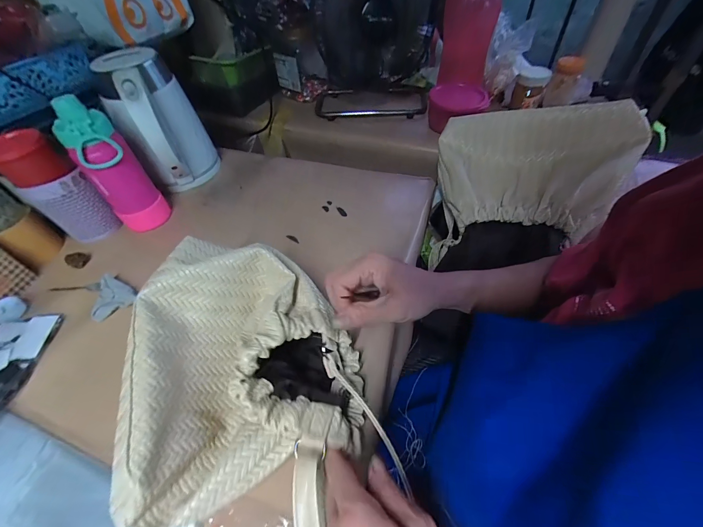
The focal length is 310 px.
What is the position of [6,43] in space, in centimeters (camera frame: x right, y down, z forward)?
(-52.0, -33.1, 47.4)

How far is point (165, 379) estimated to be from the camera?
27.1 centimetres

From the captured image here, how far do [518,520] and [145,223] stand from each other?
2.042ft

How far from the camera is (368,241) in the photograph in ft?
1.772

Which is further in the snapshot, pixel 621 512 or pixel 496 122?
pixel 496 122

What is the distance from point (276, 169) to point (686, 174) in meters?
0.569

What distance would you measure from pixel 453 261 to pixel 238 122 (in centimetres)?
71.2

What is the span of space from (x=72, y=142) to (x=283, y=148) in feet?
1.638

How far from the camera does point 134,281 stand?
49.5 cm

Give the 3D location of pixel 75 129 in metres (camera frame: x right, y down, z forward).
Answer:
(-0.369, -0.179, 0.421)

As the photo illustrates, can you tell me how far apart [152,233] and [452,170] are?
552mm

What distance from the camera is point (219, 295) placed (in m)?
0.342

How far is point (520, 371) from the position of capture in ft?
0.706

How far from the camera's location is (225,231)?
1.948 ft

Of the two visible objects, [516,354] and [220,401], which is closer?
[516,354]

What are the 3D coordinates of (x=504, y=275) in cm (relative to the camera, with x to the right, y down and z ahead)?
(17.1, 1.3, 35.2)

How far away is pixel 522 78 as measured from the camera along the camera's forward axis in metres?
0.742

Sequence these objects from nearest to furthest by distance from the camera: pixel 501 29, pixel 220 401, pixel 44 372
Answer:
pixel 220 401 < pixel 44 372 < pixel 501 29

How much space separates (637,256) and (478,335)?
11.7cm

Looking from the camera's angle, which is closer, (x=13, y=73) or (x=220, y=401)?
(x=220, y=401)

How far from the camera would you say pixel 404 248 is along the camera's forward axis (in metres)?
0.545

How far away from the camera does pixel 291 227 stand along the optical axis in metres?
0.566

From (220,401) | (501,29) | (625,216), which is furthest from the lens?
(501,29)
